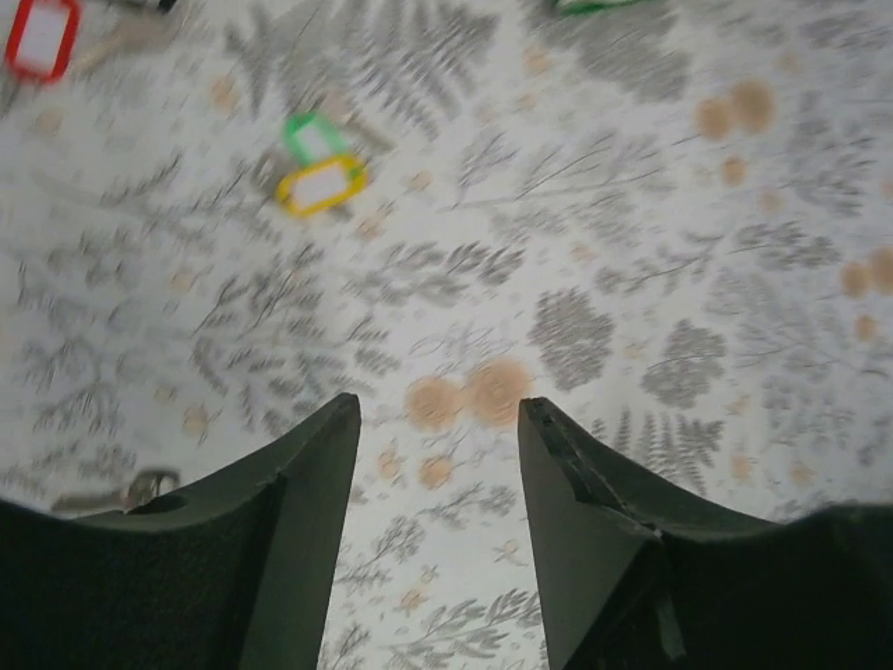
(1) Suppose two copies of the red tag at x=45, y=27 slid sideways at the same speed in opposite directions. Which way, left or right, is the one that exits the photo first going? Return JSON.
Solution: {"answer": "left"}
(2) If the arm must approach the red tag at x=45, y=27 from the side without crossing over the yellow tag at x=314, y=189 in the image, should it come from the right or left? Return JSON.
Solution: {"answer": "left"}
